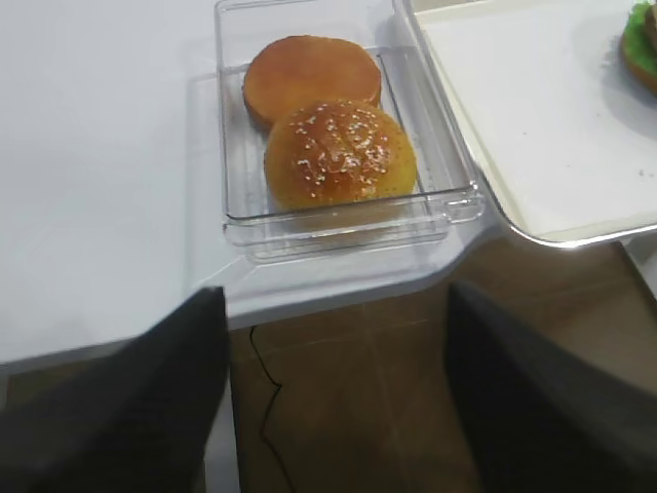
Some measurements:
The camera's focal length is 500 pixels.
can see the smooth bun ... Yes.
